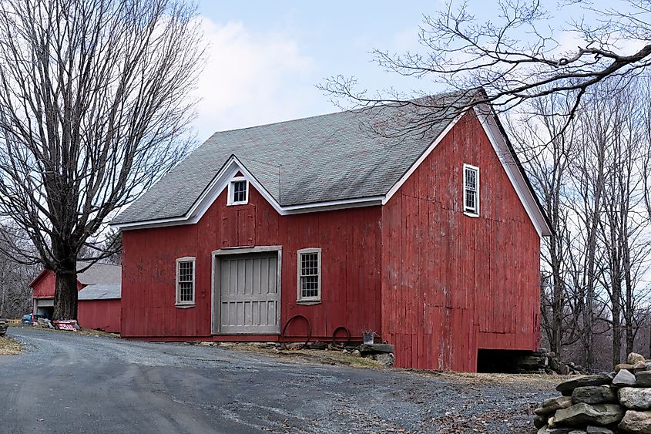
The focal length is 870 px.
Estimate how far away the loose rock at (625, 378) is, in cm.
815.6
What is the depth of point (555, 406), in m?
8.766
